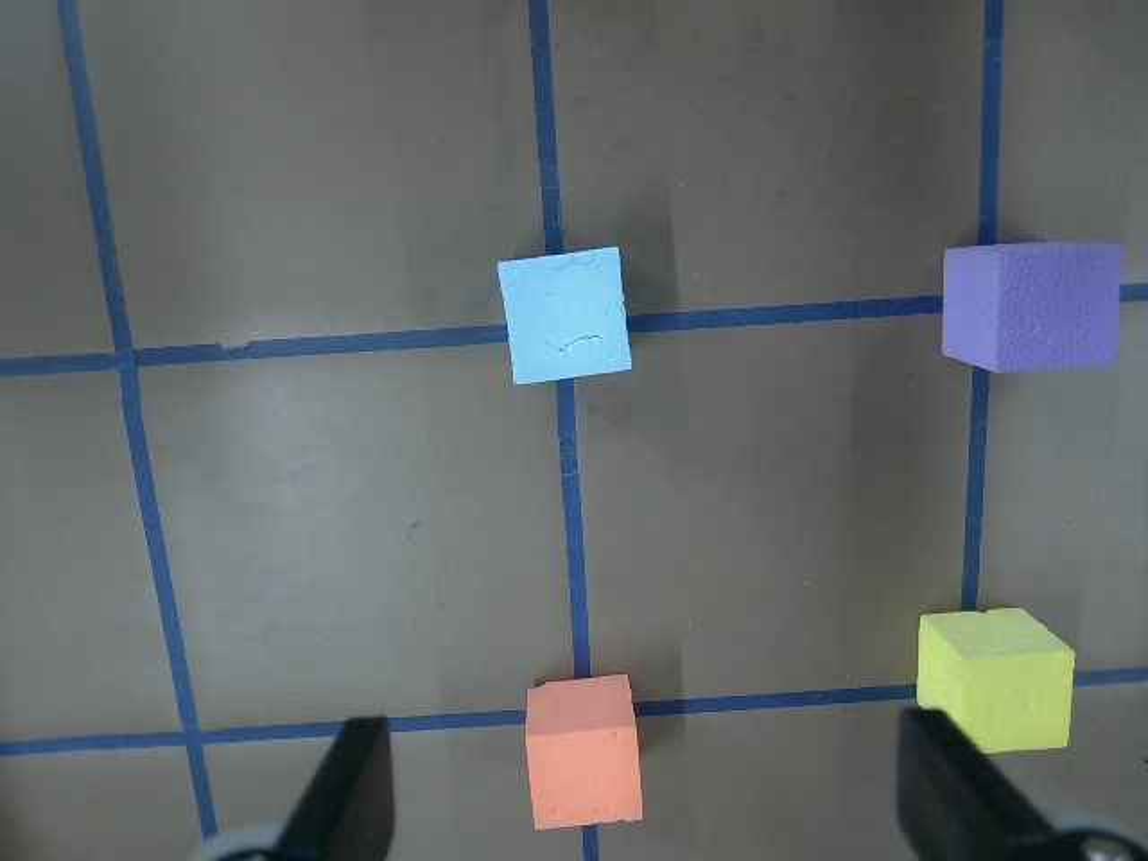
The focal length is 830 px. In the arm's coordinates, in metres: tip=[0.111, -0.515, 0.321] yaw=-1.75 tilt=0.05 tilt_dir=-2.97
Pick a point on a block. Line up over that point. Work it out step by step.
Block: at (994, 668)
Going straight down, the gripper lands at: (592, 447)
Offset right in the picture ≈ 0.212 m
Offset up in the picture ≈ -0.116 m
Picture right, in the arm's axes = (cos(yaw), sin(yaw)) = (cos(-1.75), sin(-1.75)) = (-0.178, -0.984)
Picture up, in the arm's axes = (-sin(yaw), cos(yaw)) = (0.984, -0.178)
Move = offset right × picture right + offset up × picture up = 0.212 × (-0.178, -0.984) + (-0.116) × (0.984, -0.178) = (-0.152, -0.188) m
Goal = tip + move = (0.111, -0.515) + (-0.152, -0.188) = (-0.041, -0.703) m
Distance to move = √((-0.152)² + (-0.188)²) = 0.242 m
Lined up before the move (within 0.02 m)? 0.242 ≥ 0.02, so no
